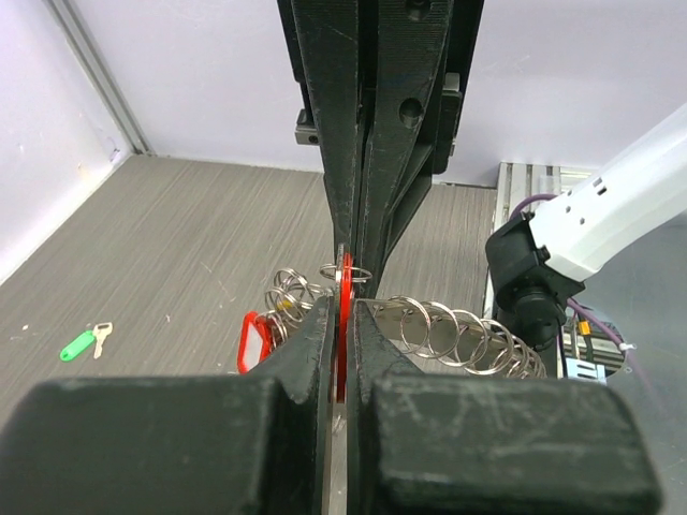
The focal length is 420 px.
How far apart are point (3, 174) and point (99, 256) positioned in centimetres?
19.8

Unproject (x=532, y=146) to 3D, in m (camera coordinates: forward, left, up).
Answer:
(0.650, -0.294, 0.176)

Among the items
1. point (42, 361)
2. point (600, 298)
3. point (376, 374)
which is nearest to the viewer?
point (376, 374)

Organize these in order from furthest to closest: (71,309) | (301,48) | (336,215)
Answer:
(71,309), (336,215), (301,48)

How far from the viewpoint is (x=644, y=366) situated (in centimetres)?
43.9

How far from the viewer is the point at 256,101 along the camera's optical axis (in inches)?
28.59

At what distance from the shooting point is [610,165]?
13.09 inches

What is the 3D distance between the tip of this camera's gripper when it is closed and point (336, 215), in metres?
0.037

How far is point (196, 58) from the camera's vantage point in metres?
0.695

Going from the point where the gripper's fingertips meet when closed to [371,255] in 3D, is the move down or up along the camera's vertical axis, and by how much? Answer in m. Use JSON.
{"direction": "up", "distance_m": 0.018}

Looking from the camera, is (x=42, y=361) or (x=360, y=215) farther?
(x=42, y=361)

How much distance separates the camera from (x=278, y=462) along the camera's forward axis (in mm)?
44

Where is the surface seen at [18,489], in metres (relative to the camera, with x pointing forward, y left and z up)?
(0.029, 0.023, -0.016)

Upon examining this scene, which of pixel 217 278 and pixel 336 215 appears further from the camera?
pixel 217 278

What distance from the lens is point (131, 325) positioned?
1.838ft

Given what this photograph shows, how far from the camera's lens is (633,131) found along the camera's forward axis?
58.8 centimetres

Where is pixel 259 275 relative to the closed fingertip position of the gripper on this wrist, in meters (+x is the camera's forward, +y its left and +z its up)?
(0.442, 0.117, -0.005)

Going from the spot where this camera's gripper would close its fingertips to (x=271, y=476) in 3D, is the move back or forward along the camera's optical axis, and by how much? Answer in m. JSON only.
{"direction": "back", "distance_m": 0.109}

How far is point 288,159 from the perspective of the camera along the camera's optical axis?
0.802m

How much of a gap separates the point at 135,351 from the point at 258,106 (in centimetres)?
44.9

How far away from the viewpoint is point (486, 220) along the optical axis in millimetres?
608

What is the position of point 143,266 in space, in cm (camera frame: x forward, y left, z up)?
(63.1, 30.2, -1.0)

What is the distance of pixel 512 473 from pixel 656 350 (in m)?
0.536

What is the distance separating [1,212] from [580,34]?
2.857ft

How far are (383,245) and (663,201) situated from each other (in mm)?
253

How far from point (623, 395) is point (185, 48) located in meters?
0.776
